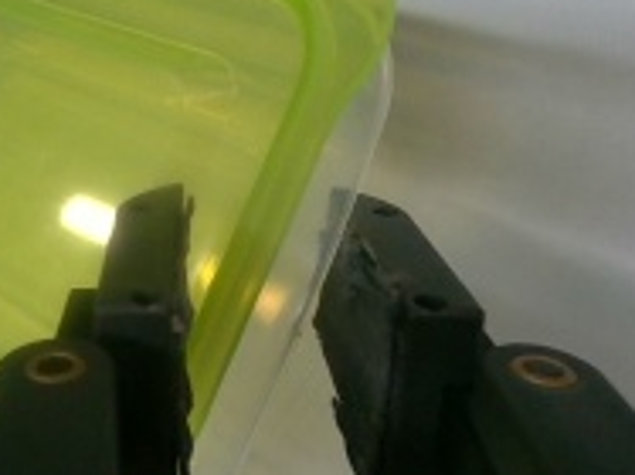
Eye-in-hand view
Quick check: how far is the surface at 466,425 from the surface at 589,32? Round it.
About 10 centimetres.
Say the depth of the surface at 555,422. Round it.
About 7 centimetres.
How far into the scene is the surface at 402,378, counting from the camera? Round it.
About 8 centimetres.
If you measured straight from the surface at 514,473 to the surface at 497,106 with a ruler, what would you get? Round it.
About 10 centimetres.
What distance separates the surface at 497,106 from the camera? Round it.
About 16 centimetres.
